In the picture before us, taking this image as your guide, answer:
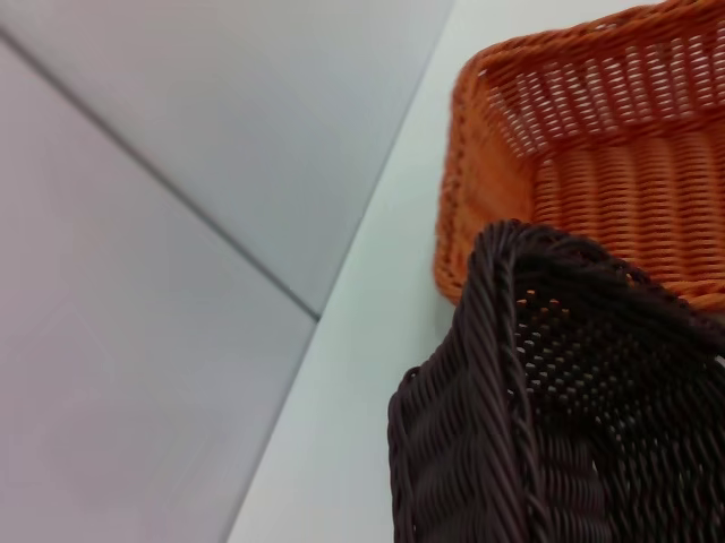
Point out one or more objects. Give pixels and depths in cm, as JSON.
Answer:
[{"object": "orange basket", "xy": [612, 148], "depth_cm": 47.5}]

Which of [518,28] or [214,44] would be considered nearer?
[214,44]

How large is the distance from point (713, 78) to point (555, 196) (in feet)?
0.384

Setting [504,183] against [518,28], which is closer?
[504,183]

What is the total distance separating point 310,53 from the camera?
502 mm

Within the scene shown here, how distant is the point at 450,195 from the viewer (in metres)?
0.412

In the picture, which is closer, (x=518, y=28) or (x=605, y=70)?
(x=605, y=70)

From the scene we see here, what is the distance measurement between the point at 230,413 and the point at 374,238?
7.13 inches

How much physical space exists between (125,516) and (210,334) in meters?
0.120

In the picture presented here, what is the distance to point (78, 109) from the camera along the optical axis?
0.357 metres

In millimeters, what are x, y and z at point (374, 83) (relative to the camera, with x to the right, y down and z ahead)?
(16, -159, 574)

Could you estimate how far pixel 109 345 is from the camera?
1.286ft

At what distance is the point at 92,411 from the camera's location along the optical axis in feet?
1.275

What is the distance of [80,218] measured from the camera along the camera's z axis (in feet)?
1.203

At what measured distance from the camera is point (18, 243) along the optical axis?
0.341m

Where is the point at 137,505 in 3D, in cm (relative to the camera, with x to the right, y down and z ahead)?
(-13.2, 14.1, 42.4)

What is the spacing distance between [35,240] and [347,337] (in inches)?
9.39

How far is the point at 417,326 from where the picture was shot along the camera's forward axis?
0.491 meters
